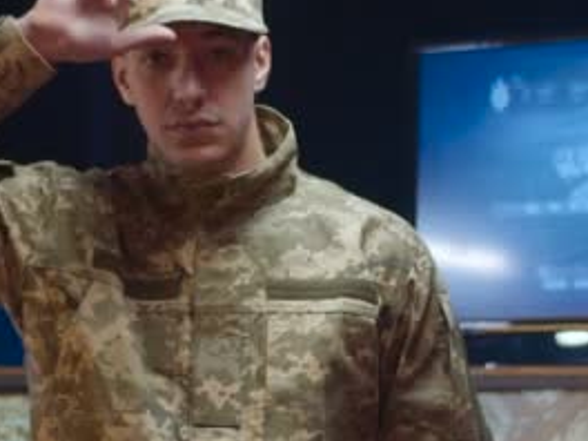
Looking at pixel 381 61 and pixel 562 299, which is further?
pixel 381 61

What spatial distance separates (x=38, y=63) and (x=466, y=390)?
0.60 m

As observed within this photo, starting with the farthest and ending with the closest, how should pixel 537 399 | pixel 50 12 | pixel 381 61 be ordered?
pixel 381 61 → pixel 537 399 → pixel 50 12

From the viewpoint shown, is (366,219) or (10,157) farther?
(10,157)

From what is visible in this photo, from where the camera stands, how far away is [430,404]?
2.19m

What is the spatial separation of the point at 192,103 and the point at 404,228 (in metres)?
0.28

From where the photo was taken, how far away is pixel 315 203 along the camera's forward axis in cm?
221

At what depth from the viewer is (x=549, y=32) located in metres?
3.30

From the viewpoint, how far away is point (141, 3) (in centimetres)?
212

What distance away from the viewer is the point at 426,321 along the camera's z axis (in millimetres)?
2209

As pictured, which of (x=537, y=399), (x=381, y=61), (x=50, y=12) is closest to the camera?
(x=50, y=12)

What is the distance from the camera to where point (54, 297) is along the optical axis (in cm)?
211

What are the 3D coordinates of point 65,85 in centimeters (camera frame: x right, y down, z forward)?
(-49, -29, 459)

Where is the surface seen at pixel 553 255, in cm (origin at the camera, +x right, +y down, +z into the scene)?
(39, 5, 327)

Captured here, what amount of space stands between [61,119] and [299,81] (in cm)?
62

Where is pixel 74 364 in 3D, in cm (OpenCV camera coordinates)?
(-21, 14, 209)

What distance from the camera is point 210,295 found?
213cm

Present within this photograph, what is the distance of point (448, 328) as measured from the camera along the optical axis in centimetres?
224

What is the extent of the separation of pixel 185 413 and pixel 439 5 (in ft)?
7.33

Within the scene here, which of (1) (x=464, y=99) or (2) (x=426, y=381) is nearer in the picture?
(2) (x=426, y=381)

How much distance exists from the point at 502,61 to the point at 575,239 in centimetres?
30

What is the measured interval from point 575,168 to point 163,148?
1.26m

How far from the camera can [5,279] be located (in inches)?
83.6
